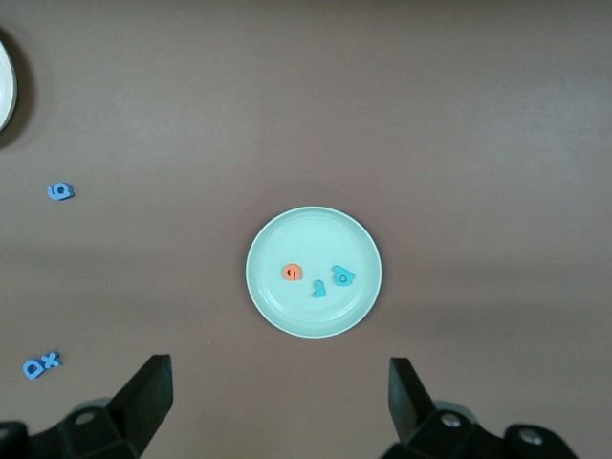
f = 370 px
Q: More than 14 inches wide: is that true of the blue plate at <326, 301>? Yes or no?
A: No.
